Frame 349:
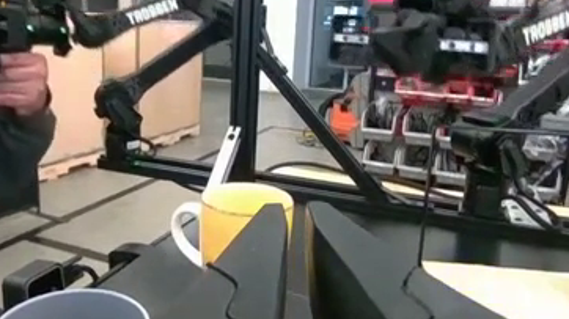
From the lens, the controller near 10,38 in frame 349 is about 21.0 inches away.
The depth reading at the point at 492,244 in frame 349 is 26.7 inches.
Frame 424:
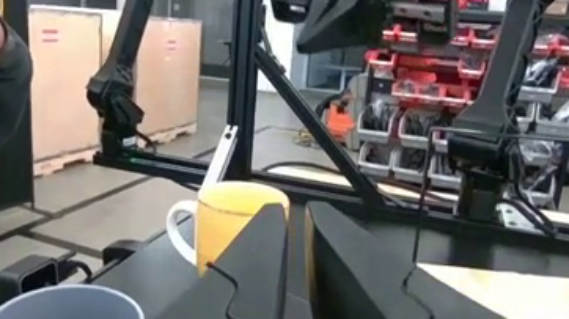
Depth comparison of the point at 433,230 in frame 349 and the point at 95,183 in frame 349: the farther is the point at 95,183 in frame 349.
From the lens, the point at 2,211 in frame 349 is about 107.7 inches away.
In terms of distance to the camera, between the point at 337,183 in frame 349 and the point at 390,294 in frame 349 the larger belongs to the point at 337,183 in frame 349.
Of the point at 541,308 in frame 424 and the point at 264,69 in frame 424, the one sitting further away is the point at 264,69 in frame 424.
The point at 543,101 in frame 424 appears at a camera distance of 88.8 inches.
